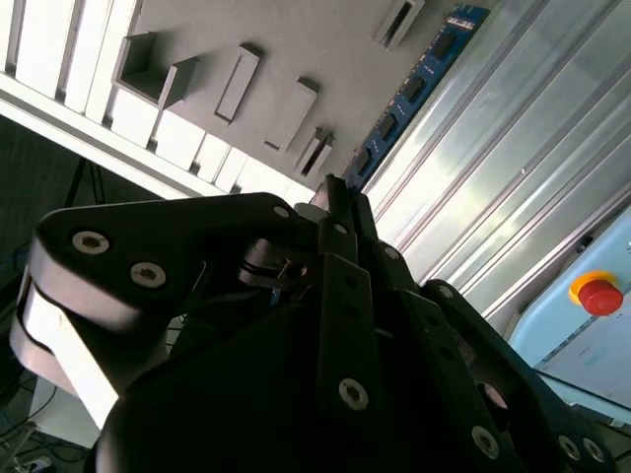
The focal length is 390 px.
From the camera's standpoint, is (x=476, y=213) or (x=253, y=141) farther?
(x=476, y=213)

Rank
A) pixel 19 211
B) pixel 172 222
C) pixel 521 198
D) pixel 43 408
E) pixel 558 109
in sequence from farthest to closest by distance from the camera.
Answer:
pixel 43 408
pixel 19 211
pixel 521 198
pixel 558 109
pixel 172 222

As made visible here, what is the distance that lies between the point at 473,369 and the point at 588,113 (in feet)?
0.921

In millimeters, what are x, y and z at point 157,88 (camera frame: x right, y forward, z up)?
(-114, 282, 106)

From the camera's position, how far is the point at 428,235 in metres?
0.356

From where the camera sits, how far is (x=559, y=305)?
34.1 centimetres

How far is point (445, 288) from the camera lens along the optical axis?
123mm

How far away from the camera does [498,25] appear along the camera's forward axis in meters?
0.267

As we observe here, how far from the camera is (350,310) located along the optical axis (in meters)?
0.084

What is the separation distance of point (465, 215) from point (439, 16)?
0.162m

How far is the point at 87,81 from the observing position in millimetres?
309

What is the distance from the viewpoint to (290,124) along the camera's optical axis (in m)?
0.297

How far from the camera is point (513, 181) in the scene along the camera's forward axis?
12.74 inches

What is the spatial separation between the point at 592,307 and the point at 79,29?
1.500 ft

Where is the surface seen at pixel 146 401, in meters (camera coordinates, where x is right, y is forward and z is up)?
(-0.024, 0.055, -0.024)

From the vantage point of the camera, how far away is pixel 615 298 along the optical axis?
12.13 inches

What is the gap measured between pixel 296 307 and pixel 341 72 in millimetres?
240

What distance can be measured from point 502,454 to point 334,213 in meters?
0.086

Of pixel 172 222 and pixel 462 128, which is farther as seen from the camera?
pixel 462 128

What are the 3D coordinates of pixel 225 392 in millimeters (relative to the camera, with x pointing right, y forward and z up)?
(-14, 62, -25)

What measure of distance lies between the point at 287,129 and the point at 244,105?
0.128 ft

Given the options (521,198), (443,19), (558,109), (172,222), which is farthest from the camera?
(521,198)
